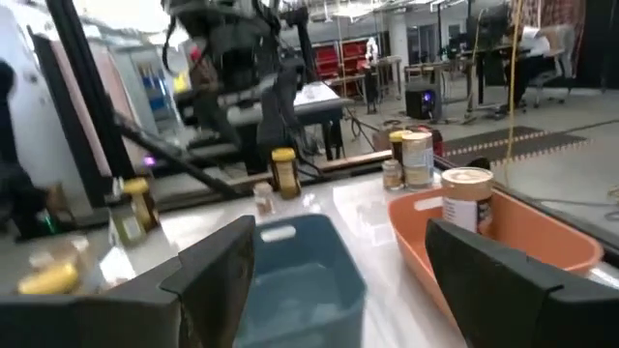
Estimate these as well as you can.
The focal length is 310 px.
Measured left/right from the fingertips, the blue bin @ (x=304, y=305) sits 2 cm to the left.
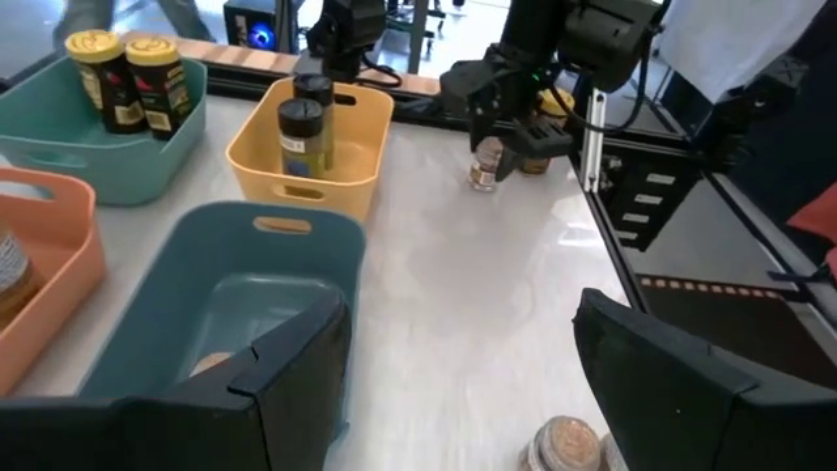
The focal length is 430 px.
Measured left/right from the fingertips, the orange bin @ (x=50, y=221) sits 32 cm to the left.
